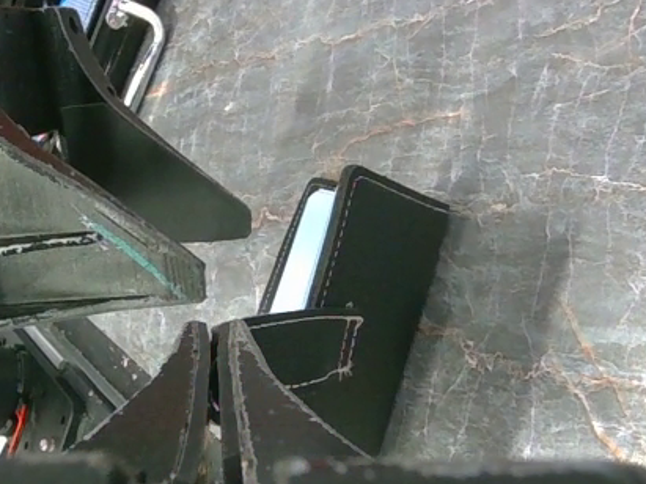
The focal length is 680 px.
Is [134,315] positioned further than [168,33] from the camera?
No

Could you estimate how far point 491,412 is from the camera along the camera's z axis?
0.769ft

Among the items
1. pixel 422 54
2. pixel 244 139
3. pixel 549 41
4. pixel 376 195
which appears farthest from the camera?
pixel 244 139

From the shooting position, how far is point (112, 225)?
19.4cm

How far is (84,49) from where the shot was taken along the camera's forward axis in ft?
0.892

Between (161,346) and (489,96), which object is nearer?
(489,96)

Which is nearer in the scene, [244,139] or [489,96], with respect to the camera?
[489,96]

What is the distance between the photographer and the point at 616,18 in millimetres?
238

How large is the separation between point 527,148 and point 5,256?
179mm

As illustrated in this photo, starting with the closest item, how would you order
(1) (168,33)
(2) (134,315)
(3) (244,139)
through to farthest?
(3) (244,139), (2) (134,315), (1) (168,33)

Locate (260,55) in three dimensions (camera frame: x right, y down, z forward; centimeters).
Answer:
(-3.6, -10.3, 37.6)

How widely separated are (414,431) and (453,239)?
7.2 cm

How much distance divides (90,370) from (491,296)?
0.959 feet

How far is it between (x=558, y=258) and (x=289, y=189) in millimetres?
140

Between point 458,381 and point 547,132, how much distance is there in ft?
0.297

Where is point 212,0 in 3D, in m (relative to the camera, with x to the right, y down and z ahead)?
(-0.071, -0.153, 0.428)

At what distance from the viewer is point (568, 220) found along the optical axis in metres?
0.233

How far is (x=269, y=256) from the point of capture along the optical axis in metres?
0.331

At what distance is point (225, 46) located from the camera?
0.403 meters

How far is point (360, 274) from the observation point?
0.212m

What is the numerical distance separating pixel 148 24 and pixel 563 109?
322mm

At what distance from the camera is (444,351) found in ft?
0.828

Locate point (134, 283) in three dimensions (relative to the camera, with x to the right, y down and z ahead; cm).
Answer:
(-5.7, 1.3, 19.9)
